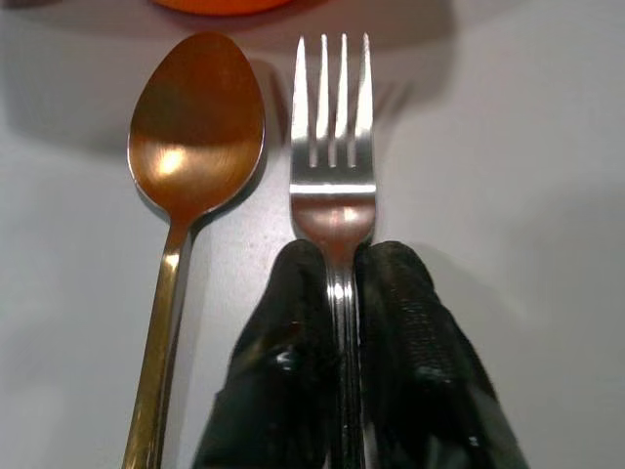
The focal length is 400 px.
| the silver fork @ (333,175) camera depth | 10.7 cm. |
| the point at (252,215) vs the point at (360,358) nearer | The point at (360,358). |
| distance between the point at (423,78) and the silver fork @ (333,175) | 5.2 cm. |
